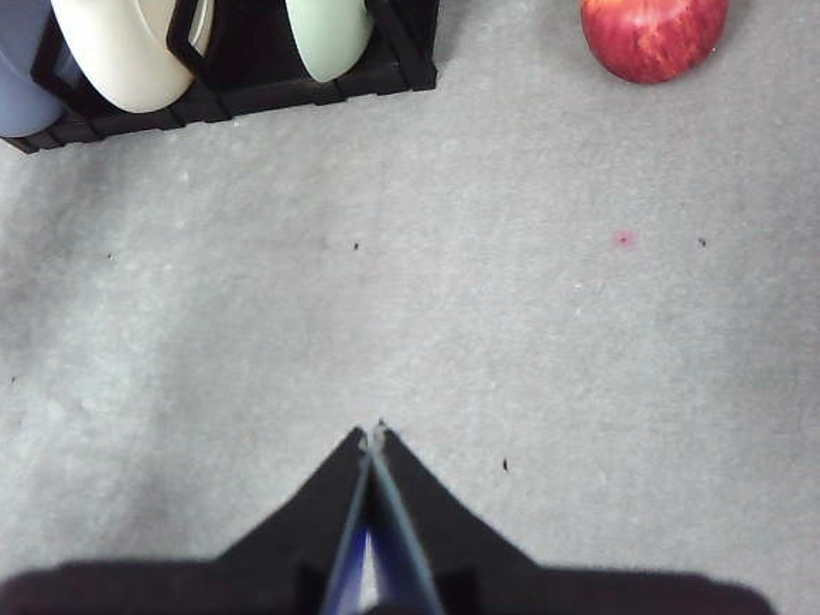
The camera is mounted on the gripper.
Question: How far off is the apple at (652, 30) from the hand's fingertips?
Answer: 27.5 centimeters

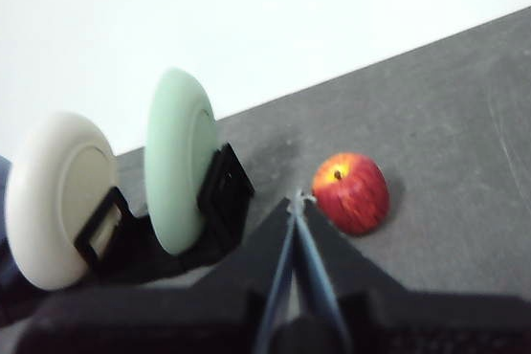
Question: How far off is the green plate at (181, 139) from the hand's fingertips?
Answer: 29.7 centimeters

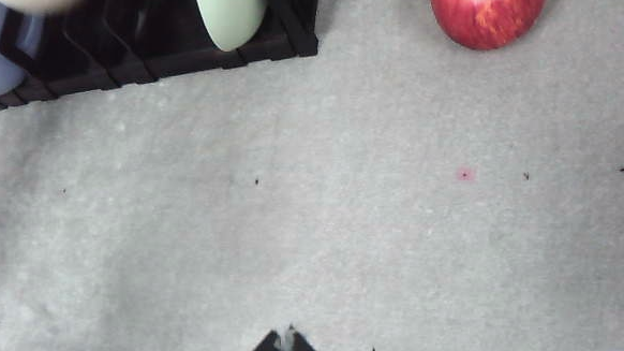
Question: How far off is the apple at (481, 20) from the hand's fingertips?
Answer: 26.5 centimeters

